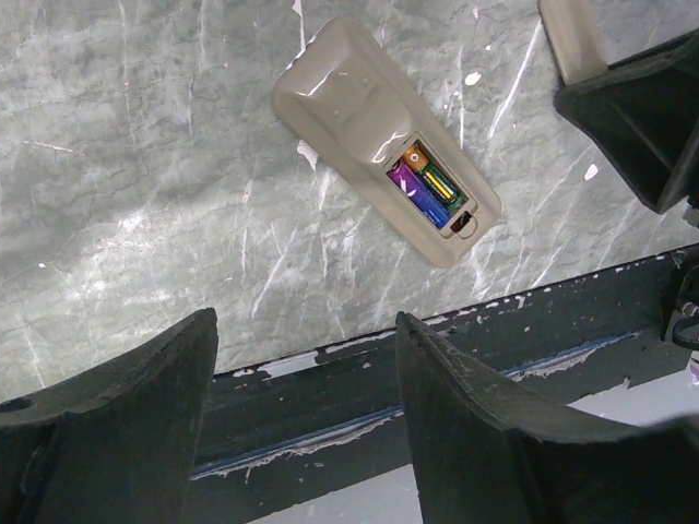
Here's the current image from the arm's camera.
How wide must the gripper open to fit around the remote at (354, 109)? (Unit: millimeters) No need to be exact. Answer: 49 mm
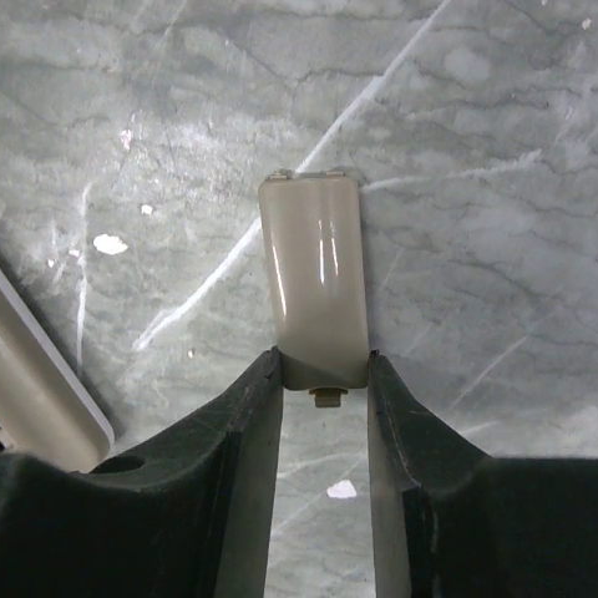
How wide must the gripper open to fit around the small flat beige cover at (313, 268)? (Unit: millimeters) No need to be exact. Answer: 24 mm
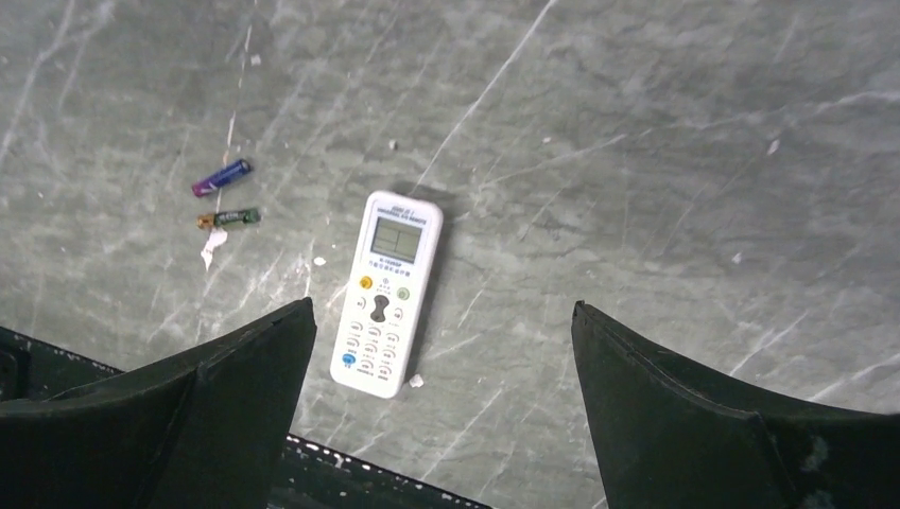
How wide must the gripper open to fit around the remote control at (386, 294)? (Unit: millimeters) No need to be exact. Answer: 50 mm
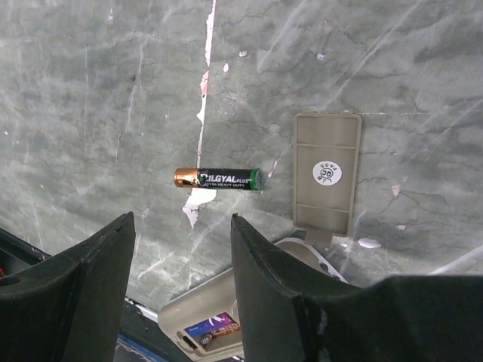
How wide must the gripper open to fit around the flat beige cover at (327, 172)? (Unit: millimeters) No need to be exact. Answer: 24 mm
